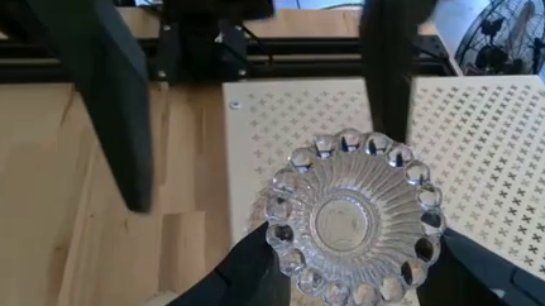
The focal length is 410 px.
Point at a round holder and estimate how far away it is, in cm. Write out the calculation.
Position in the image: (357, 223)
Endpoints: (290, 155), (419, 284)
Size in the image = sqrt((419 - 290)**2 + (284 - 155)**2) = 182 px
Physical size ~ 3.8 cm
Distance from the camera = focal length * physical size / size in the image = 410 * 3.8 / 182 = 8.6 cm
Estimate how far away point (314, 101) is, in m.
0.359
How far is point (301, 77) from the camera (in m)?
0.625
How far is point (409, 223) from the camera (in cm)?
8.8
